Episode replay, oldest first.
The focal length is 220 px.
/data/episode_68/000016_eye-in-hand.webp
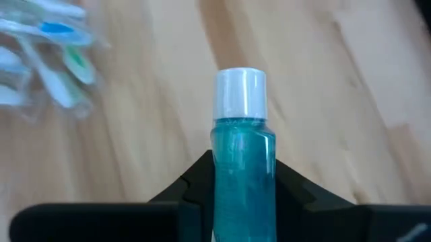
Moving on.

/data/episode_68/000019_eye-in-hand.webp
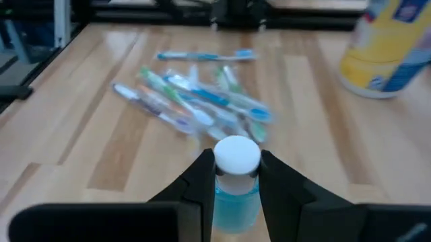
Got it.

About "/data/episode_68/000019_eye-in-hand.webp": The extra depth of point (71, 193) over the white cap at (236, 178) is 148 millimeters.
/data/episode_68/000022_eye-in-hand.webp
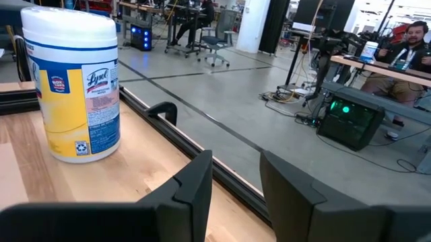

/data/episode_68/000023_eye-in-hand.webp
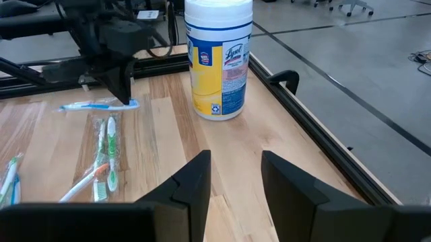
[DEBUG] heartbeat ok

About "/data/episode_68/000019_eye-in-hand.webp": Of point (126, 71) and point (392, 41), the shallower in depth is point (392, 41).
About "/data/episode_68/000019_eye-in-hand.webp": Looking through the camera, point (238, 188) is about 109 millimeters away.
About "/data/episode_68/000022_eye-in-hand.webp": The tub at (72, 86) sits 281 millimeters from the camera.
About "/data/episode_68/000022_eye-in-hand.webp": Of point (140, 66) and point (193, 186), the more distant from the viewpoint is point (140, 66).
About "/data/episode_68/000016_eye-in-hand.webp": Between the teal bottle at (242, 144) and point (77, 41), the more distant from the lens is point (77, 41).
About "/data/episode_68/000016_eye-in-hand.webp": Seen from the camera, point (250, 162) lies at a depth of 83 millimeters.
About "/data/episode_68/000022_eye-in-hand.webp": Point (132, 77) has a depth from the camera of 3104 millimeters.
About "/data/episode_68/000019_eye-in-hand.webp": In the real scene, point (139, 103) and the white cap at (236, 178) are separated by 275 millimeters, point to point.
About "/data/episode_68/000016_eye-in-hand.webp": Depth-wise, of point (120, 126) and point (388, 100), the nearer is point (120, 126).
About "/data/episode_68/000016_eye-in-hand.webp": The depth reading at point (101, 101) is 170 millimeters.
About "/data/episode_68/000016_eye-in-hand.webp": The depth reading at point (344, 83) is 199 millimeters.
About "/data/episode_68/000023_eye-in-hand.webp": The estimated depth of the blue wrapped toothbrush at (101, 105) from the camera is 465 millimeters.
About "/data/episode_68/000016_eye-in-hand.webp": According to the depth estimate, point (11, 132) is 158 millimeters from the camera.
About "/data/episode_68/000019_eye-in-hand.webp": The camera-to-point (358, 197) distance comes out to 246 millimeters.
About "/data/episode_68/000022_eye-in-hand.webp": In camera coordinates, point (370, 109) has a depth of 2162 millimeters.
